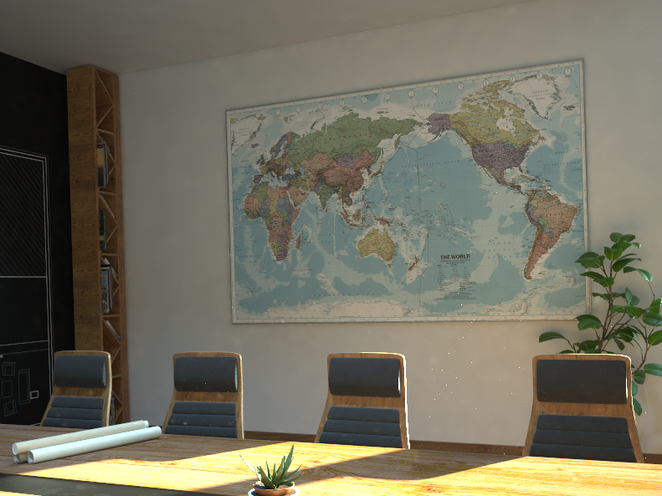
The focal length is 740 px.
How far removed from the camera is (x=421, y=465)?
2605mm

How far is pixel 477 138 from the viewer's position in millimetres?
6293

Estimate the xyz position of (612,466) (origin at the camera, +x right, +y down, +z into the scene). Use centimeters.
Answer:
(96, 75, 254)

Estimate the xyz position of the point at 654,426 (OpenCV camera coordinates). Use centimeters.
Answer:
(248, 137, 571)

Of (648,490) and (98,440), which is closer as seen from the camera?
(648,490)

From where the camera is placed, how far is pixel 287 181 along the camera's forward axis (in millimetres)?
6926

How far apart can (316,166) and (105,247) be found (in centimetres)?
223

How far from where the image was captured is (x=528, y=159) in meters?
6.13

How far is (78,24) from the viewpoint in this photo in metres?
6.26

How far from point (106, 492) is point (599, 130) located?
4.90 meters

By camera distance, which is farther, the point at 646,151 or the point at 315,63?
the point at 315,63

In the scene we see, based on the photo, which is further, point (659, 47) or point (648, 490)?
point (659, 47)

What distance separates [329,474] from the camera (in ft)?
8.20

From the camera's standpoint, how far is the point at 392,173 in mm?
6552

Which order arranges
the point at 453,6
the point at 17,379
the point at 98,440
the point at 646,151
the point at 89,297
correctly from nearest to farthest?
the point at 98,440 → the point at 646,151 → the point at 453,6 → the point at 17,379 → the point at 89,297

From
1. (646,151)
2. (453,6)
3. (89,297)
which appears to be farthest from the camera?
(89,297)

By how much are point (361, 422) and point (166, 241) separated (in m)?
4.43

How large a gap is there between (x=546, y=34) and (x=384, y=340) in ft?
9.32

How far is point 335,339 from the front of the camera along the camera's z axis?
22.0ft

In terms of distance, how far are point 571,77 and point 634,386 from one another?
2471mm

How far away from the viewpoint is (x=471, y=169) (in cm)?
630

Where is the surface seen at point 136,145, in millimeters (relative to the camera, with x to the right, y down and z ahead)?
(-1990, -1044, 7597)

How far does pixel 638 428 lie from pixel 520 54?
10.2 ft
